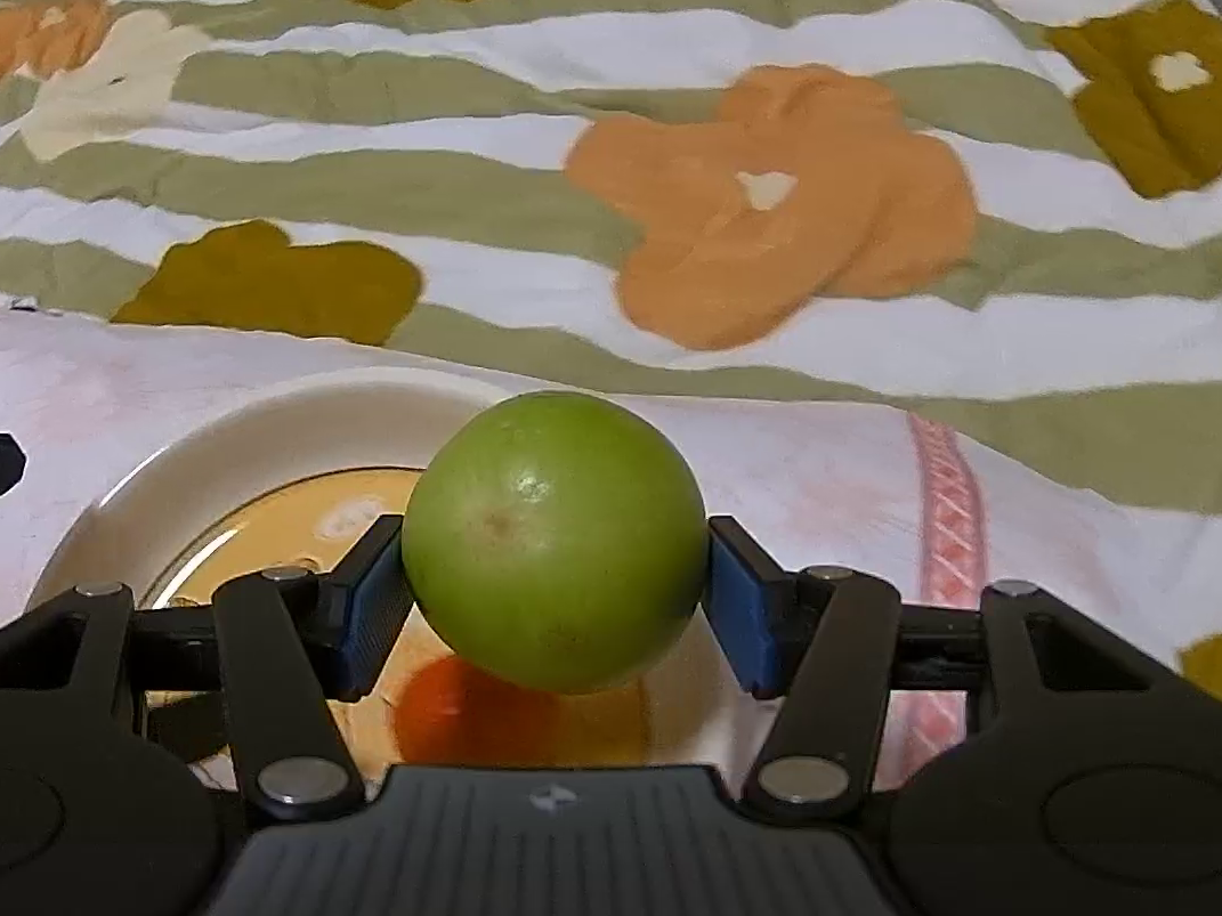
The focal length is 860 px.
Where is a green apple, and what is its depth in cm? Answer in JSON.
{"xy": [552, 528], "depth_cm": 11.3}
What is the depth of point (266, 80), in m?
0.74
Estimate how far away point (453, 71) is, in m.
0.69
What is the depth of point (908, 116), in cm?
54.7
